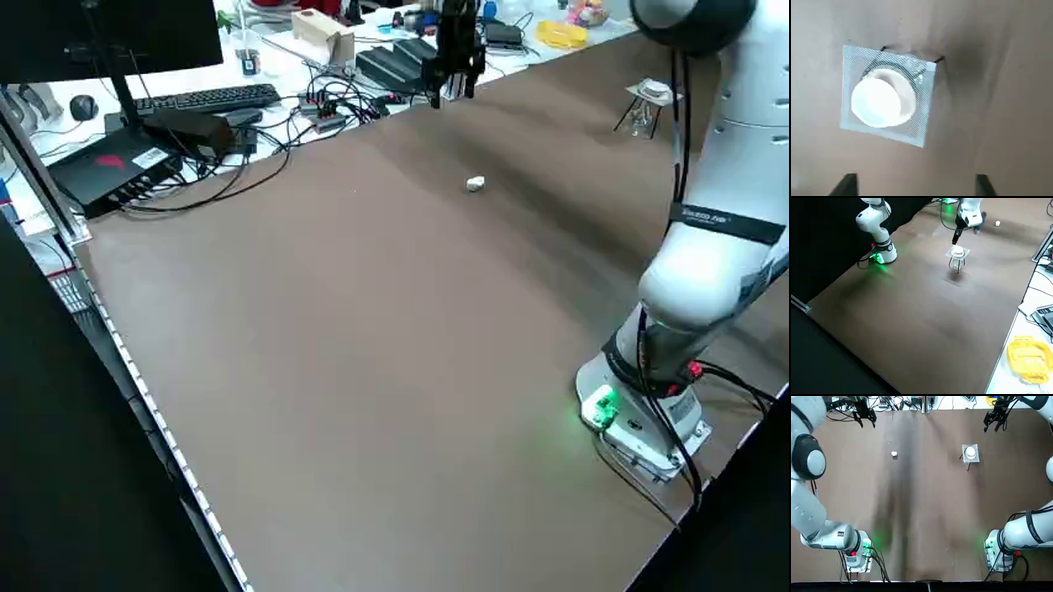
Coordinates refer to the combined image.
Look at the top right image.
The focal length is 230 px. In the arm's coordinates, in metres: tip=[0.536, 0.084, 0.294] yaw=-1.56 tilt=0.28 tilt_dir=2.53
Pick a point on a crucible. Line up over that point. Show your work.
Crucible: pixel (883, 101)
Where the gripper would land: (951, 77)
Error right in the image ≈ -0.081 m
Error up in the image ≈ -0.002 m
Image right, in the arm's axes = (cos(yaw), sin(yaw)) = (cos(-1.56), sin(-1.56)) = (0.011, -1.000)
Image up, in the arm's axes = (-sin(yaw), cos(yaw)) = (1.000, 0.011)
Move = error right × image right + error up × image up = -0.081 × (0.011, -1.000) + (-0.002) × (1.000, 0.011) = (-0.003, 0.081) m
New position = tip + move = (0.536, 0.084) + (-0.003, 0.081) = (0.533, 0.165) m
Length of the move = √((-0.003)² + 0.081²) = 0.081 m
Lined up before moving (within 0.02 m)? 0.081 ≥ 0.02, so no
